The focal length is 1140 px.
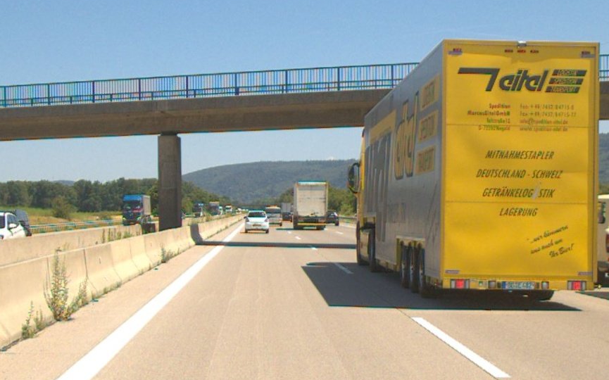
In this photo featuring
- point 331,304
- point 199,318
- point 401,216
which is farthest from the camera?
point 401,216

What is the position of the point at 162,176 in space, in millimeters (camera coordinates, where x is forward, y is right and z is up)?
(53188, -6621, 606)

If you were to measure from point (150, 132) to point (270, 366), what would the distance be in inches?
1789

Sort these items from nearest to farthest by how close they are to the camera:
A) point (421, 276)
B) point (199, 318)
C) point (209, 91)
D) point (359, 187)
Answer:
point (199, 318) → point (421, 276) → point (359, 187) → point (209, 91)

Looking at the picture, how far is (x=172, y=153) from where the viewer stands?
53087mm

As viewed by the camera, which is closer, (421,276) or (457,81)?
(457,81)

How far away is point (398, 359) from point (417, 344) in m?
1.28

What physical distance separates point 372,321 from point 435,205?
149 inches

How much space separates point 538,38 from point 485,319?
414 centimetres

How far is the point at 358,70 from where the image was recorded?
4866 centimetres

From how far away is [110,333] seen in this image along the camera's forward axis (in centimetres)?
1399

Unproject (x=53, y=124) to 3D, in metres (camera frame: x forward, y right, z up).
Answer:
(54.79, -12.16, 3.03)

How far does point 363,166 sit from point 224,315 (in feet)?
53.5

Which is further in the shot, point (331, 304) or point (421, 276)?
point (421, 276)

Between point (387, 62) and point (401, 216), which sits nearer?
point (401, 216)

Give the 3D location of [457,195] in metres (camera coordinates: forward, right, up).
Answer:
(17.05, 2.29, -0.08)

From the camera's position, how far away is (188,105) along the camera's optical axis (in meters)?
50.9

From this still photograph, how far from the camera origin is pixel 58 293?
51.2ft

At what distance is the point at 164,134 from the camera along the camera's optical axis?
53.4 m

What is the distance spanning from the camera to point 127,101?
5185 centimetres

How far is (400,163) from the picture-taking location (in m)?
23.8

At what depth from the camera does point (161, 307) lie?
704 inches

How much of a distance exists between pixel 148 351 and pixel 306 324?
3339 mm
